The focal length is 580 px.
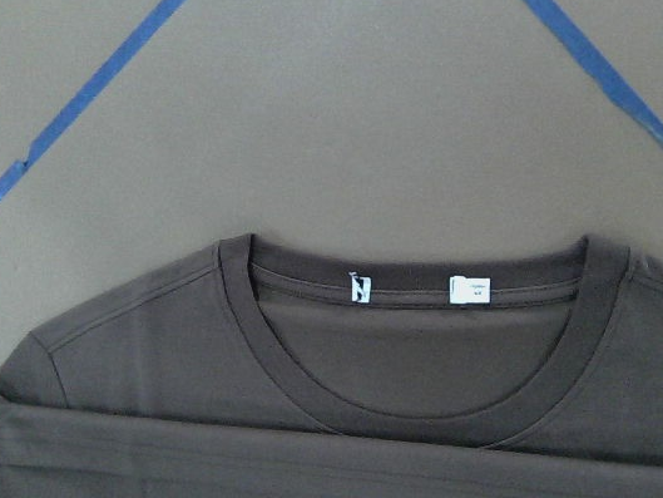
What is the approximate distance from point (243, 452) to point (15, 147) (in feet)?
0.73

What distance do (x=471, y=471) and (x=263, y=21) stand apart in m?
0.25

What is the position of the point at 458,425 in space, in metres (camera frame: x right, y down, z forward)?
(0.063, 0.089, 0.288)

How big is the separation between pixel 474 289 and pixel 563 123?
0.289 ft

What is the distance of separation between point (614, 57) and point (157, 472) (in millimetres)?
321

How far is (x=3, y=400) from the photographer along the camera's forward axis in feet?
1.18

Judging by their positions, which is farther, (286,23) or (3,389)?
(3,389)

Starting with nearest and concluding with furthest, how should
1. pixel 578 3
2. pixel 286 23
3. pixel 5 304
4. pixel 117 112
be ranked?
1. pixel 578 3
2. pixel 286 23
3. pixel 117 112
4. pixel 5 304

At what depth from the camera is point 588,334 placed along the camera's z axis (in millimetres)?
270

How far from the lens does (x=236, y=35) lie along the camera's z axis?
308mm

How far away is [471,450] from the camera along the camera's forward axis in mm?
286

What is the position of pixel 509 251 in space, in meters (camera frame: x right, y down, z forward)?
(0.086, 0.001, 0.278)

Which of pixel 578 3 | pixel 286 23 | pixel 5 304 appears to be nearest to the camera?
pixel 578 3

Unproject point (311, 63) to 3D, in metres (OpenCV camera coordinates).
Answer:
(-0.010, -0.095, 0.298)

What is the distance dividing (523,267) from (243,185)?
0.492 feet

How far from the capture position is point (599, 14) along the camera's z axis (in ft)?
0.86

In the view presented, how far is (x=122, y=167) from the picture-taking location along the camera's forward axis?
1.080 ft

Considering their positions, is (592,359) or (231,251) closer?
(592,359)

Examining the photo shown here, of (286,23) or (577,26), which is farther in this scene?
(286,23)

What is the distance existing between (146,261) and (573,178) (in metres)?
0.23

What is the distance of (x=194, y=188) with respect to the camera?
0.32m

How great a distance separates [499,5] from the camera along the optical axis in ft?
0.90

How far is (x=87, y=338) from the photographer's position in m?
0.34
